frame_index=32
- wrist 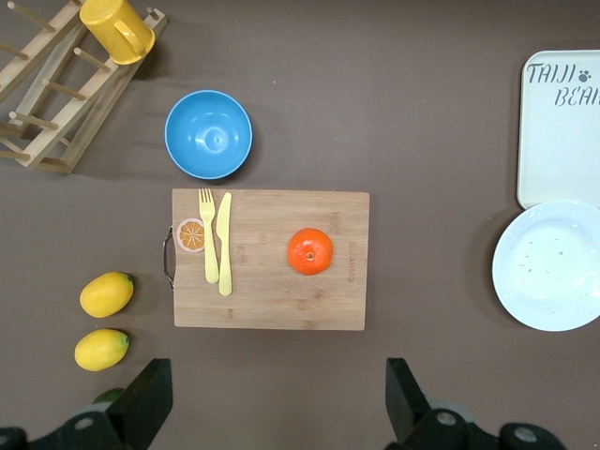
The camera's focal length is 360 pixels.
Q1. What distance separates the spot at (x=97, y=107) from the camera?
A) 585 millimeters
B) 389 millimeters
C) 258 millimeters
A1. A)

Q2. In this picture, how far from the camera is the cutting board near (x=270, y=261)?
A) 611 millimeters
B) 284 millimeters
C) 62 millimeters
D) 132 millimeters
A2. A)

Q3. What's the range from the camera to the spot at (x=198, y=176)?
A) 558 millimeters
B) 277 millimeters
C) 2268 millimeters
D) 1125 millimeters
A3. A)

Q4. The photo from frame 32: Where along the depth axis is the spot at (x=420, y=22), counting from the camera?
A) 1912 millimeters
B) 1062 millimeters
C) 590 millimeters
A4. C)

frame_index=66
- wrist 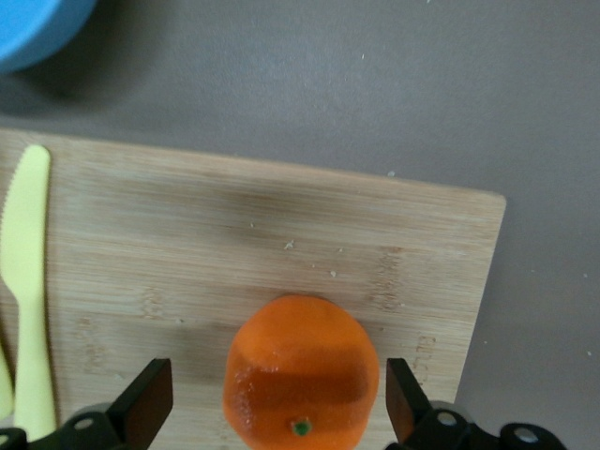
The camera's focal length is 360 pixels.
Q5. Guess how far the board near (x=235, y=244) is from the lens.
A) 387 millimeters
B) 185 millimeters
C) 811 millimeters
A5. B)

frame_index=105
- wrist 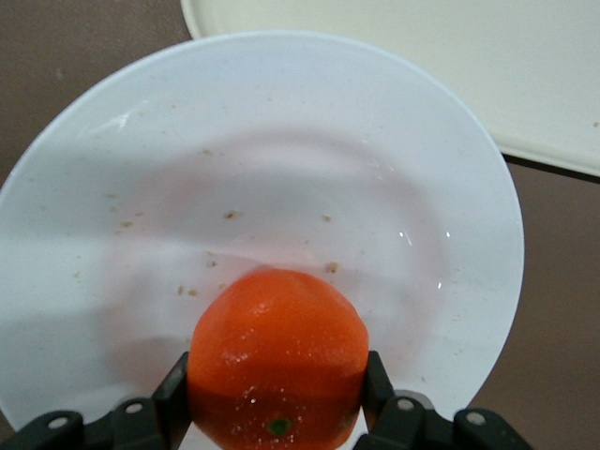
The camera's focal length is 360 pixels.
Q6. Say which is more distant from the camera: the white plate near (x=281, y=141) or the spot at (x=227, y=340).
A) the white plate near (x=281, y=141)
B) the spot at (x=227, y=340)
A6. A)

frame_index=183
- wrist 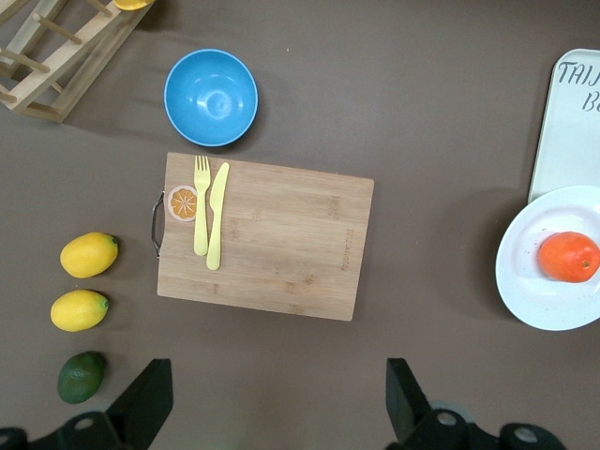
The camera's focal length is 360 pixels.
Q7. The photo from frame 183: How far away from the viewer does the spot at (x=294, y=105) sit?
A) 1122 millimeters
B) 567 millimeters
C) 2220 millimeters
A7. B)

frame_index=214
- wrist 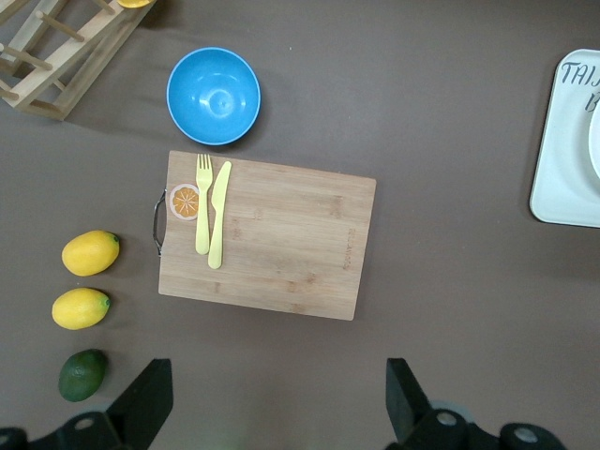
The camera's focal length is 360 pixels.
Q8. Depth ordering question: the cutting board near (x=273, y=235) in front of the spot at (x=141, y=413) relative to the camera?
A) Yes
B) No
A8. B)

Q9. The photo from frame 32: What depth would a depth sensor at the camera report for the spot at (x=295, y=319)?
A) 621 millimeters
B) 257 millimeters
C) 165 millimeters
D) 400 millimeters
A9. A)

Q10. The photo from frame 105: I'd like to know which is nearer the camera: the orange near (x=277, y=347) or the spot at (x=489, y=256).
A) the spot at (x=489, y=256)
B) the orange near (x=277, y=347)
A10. B)

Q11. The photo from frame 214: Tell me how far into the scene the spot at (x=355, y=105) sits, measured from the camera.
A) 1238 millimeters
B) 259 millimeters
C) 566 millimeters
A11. C)

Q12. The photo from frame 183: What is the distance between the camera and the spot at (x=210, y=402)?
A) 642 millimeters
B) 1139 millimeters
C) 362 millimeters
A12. A)

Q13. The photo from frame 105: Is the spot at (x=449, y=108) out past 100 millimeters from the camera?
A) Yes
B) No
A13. A)

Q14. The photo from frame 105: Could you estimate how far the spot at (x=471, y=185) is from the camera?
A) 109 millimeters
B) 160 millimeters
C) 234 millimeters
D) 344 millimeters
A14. B)

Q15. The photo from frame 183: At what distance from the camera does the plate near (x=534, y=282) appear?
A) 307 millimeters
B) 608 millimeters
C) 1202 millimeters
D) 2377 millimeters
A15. B)

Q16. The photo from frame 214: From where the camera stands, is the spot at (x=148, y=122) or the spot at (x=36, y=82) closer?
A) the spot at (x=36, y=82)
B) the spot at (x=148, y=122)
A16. A)

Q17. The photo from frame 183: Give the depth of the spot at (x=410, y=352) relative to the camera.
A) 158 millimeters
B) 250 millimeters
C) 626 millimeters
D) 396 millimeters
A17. C)

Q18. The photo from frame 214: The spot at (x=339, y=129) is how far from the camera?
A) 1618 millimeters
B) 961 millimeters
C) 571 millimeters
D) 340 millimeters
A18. C)

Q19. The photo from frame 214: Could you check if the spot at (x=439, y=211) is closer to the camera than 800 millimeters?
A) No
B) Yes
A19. B)

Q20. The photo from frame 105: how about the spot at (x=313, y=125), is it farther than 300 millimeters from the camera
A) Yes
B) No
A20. B)

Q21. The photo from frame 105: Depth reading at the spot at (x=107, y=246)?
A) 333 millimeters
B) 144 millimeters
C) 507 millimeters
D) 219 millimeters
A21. B)

